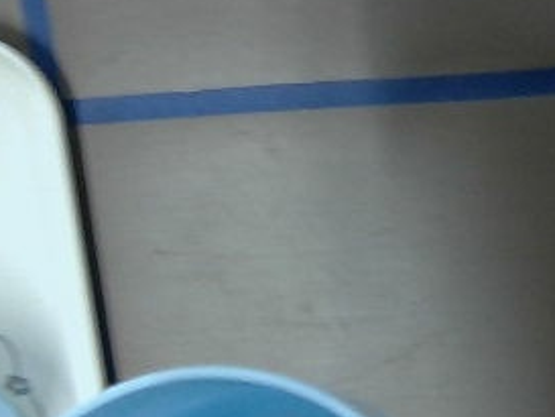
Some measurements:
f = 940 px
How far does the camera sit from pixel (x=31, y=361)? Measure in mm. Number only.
402
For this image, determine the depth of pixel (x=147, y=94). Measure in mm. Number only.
366
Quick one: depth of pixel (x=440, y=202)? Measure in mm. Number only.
362
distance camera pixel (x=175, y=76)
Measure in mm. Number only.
363
